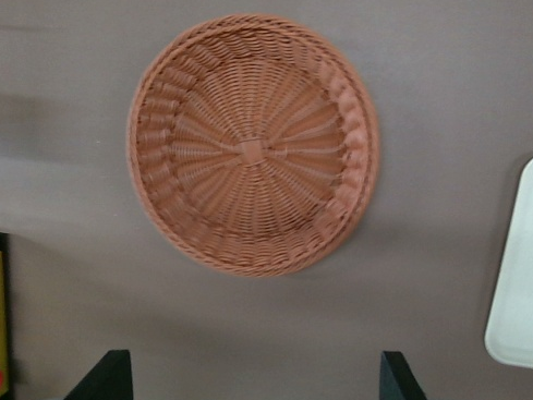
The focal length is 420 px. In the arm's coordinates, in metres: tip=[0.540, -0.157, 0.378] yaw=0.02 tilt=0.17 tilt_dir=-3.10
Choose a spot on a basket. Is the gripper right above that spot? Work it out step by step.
Basket: pixel (253, 143)
Where the gripper would land: (329, 216)
Gap right in the picture ~ -0.094 m
Gap up in the picture ~ 0.086 m
Picture right, in the arm's axes = (cos(yaw), sin(yaw)) = (cos(0.02), sin(0.02)) = (1.000, 0.020)
Picture up, in the arm's axes = (-sin(yaw), cos(yaw)) = (-0.020, 1.000)
Move = gap right * picture right + gap up * picture up = -0.094 * (1.000, 0.020) + 0.086 * (-0.020, 1.000) = (-0.096, 0.084) m
Goal = tip + move = (0.540, -0.157) + (-0.096, 0.084) = (0.444, -0.073) m
Distance to move = sqrt((-0.096)**2 + 0.084**2) = 0.128 m
Lined up (within 0.02 m)? 0.128 >= 0.02, so no
